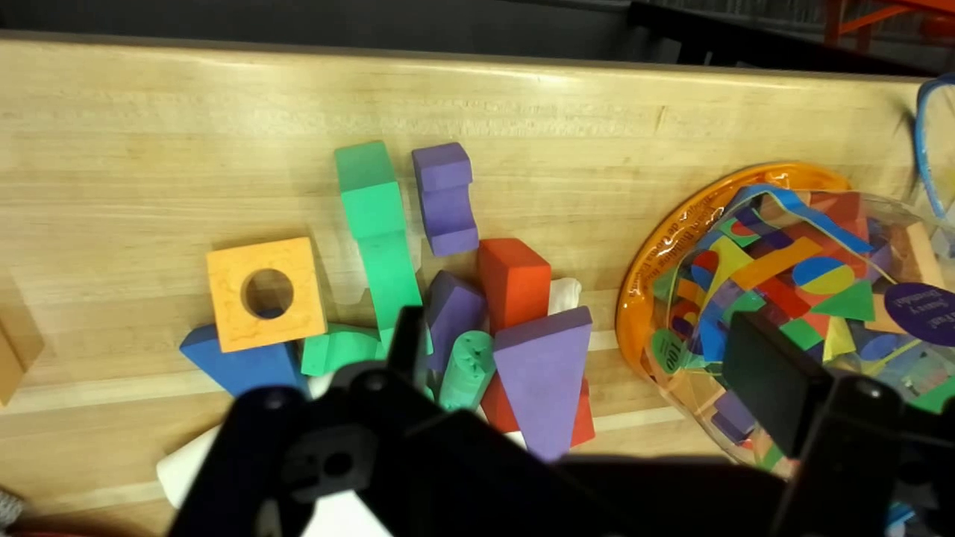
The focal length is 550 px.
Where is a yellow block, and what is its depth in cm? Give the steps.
Position in the image: (247, 330)
Opposite edges: (213, 303), (317, 283)
Size in the image = sqrt((317 - 213)^2 + (303 - 283)^2) = 106 px
Physical size: about 7.4 cm
Depth = focal length * physical size / size in the image = 550 * 7.4 / 106 = 38.4 cm
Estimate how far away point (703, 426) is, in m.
0.548
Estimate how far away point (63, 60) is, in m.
0.328
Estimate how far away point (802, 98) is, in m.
0.489
